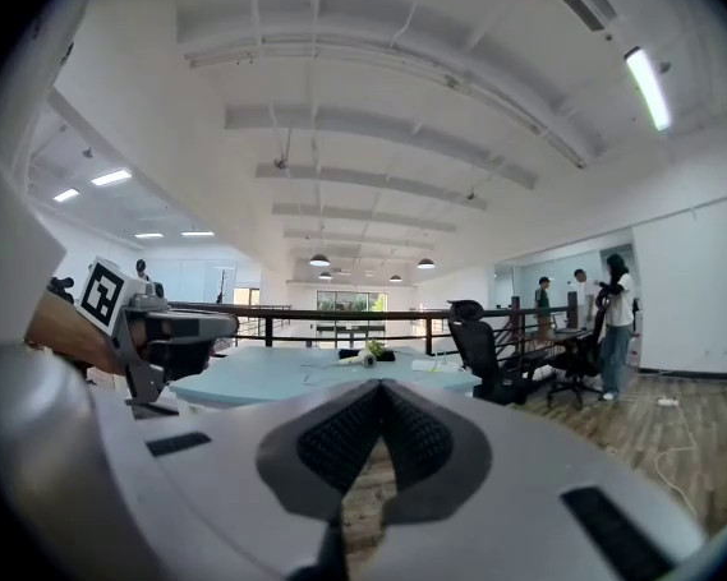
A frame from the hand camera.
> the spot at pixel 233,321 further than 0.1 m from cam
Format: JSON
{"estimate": true}
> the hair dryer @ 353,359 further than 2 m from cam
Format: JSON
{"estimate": false}
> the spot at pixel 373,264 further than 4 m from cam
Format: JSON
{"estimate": true}
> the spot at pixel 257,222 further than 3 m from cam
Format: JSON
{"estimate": true}
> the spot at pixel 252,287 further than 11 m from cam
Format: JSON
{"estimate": false}
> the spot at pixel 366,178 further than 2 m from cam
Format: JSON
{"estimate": true}
